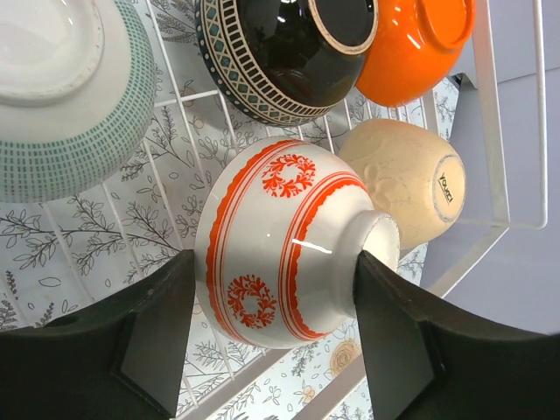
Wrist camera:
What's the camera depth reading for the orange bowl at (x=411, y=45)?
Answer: 232 mm.
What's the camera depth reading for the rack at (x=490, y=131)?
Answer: 289 mm.
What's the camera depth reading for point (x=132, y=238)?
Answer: 218 mm.
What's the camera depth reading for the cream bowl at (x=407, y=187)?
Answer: 227 mm.
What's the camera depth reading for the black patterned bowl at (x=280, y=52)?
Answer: 172 mm.
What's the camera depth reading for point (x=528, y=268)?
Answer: 379 mm.
